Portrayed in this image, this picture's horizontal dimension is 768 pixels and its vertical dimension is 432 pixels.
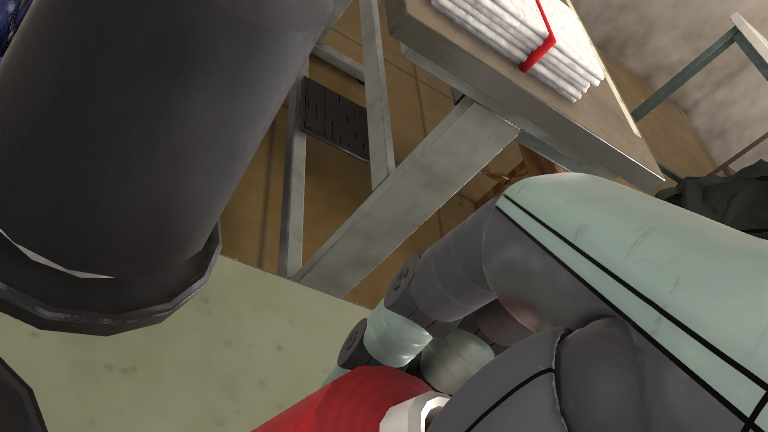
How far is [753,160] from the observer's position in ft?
15.371

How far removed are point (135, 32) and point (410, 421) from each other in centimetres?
10.8

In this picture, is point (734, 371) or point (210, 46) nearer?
point (734, 371)

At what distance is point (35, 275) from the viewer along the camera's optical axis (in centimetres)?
18.1

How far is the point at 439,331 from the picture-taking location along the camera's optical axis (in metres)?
0.195

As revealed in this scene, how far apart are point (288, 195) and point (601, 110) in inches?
28.30

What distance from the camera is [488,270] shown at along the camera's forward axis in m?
0.137

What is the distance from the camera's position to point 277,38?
0.469ft

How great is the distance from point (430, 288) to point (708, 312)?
0.107 m

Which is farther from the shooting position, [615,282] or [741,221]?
[741,221]

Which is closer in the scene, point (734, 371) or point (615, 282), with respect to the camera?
point (734, 371)

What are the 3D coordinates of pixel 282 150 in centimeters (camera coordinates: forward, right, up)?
(177.2, -28.0, 18.1)

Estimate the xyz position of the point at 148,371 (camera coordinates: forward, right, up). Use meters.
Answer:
(0.325, -0.119, -0.079)

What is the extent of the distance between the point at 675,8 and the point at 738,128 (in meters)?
1.047

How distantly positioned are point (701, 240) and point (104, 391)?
290 mm

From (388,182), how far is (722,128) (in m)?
4.741

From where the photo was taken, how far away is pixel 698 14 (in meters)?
4.711

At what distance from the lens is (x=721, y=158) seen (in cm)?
491.3

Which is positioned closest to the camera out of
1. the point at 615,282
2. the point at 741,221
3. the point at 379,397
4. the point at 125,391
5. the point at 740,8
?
the point at 615,282

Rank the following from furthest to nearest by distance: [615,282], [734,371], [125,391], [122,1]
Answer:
[125,391] > [122,1] > [615,282] > [734,371]

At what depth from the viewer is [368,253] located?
48.39 inches

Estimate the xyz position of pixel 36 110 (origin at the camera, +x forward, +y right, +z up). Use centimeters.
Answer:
(15.1, -8.2, 2.5)

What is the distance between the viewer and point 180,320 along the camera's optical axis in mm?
354
